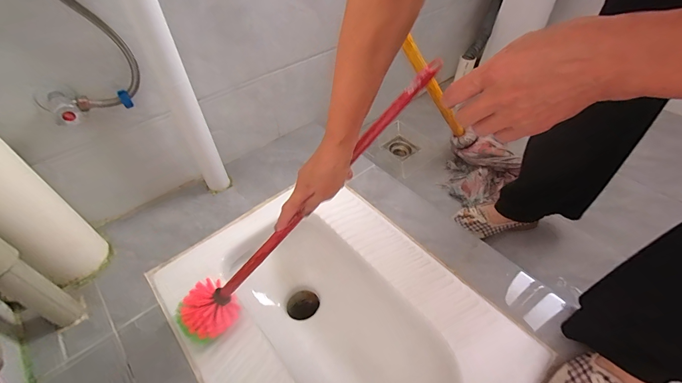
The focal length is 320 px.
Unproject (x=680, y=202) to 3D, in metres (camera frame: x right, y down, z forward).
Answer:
(0.959, 0.032, 0.892)

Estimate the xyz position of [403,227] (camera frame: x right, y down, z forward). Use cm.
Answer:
(12.8, 7.4, 64.6)

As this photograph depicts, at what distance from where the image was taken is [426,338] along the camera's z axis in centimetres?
63.7

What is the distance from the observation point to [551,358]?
0.481 metres

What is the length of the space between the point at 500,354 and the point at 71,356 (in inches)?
25.90

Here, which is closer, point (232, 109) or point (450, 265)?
point (450, 265)

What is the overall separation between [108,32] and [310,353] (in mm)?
655

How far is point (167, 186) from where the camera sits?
2.335 ft

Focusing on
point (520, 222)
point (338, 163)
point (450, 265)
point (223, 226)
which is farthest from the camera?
point (520, 222)

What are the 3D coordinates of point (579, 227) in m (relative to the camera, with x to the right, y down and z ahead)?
(0.625, 0.095, 0.827)

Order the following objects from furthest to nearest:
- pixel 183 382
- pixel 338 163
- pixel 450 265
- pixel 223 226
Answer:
pixel 223 226 > pixel 450 265 > pixel 183 382 > pixel 338 163

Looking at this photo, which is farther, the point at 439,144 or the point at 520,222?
the point at 439,144

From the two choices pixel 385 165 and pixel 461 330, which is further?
pixel 385 165

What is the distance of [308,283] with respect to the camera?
2.355 ft

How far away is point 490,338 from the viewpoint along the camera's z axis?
1.665 feet

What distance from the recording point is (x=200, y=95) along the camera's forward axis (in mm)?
647

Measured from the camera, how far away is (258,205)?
698 mm

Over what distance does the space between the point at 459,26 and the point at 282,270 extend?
1049mm

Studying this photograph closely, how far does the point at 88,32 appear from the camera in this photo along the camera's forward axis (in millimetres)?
463

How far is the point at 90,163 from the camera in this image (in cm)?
58.0

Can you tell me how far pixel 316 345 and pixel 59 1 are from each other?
692 millimetres

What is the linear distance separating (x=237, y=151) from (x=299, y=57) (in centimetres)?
27.0

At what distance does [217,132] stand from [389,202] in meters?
0.419
